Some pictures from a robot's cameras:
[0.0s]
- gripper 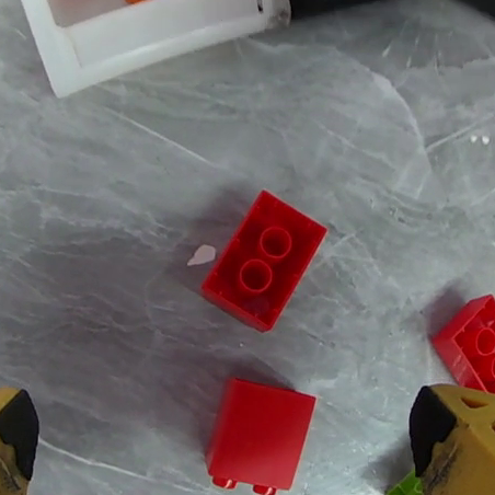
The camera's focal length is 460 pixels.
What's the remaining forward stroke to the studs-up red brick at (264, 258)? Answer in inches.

3.6

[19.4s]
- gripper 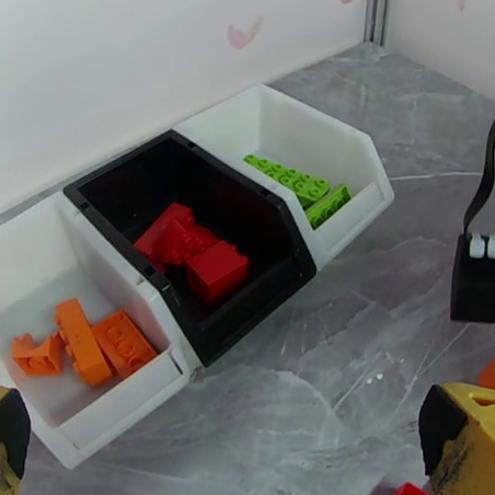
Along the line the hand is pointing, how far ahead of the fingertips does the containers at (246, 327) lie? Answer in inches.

7.2

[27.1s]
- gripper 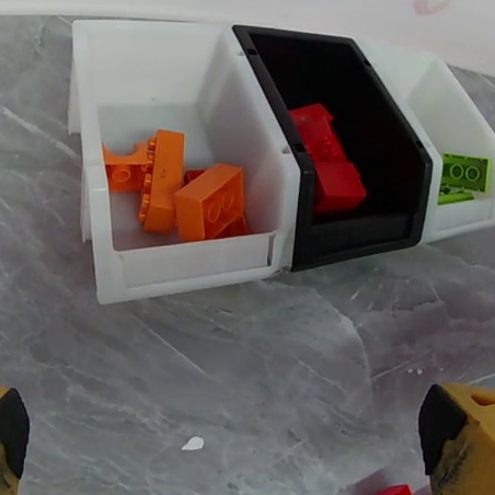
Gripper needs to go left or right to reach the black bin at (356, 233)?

right

